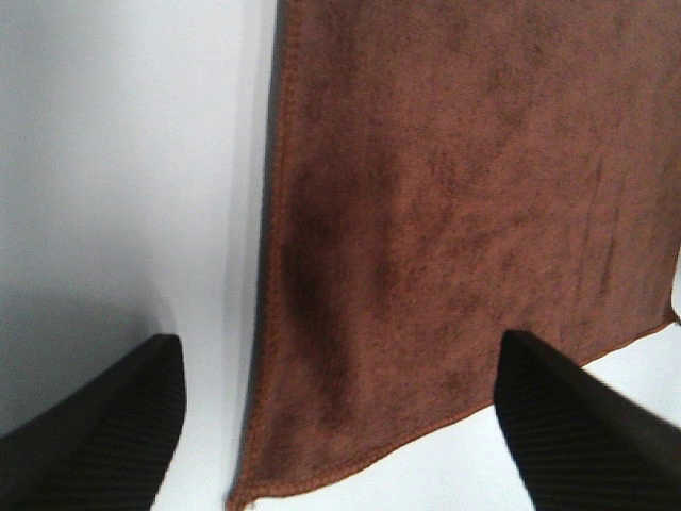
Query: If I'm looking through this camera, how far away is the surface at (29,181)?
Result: about 10.0 cm
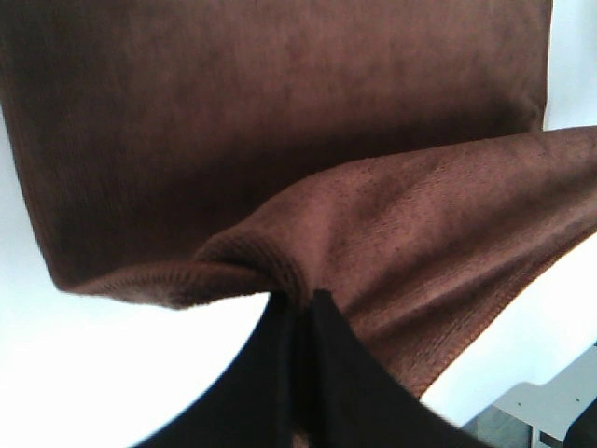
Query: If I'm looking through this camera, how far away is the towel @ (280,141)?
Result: about 20.6 cm
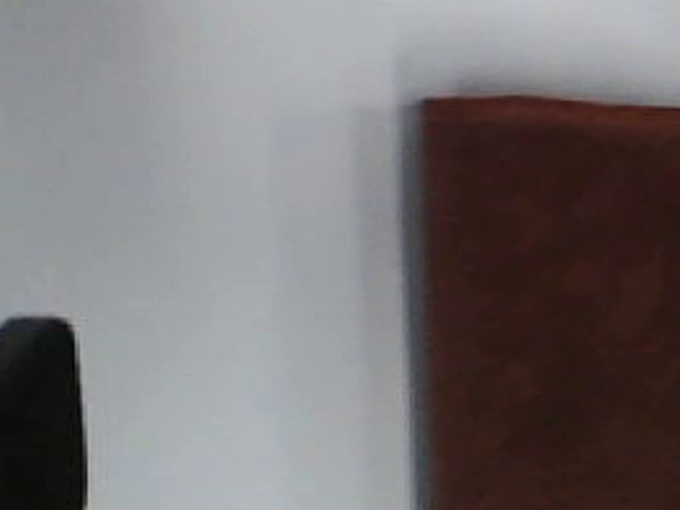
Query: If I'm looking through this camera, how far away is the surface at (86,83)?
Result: about 24.5 cm
